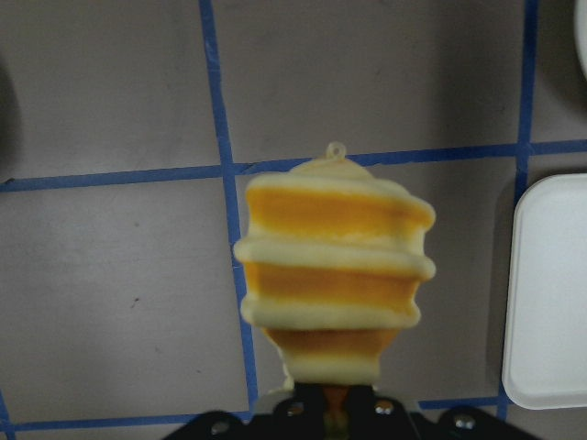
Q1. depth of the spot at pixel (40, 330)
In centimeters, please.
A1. 38.6 cm

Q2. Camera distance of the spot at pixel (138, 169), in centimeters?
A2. 34.5 cm

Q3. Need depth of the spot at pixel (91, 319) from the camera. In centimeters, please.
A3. 38.3 cm

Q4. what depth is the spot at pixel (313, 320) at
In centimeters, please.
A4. 12.5 cm

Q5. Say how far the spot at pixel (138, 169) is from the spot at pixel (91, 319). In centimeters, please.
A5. 14.7 cm

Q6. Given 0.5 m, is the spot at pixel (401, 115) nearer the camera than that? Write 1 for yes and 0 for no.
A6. 1

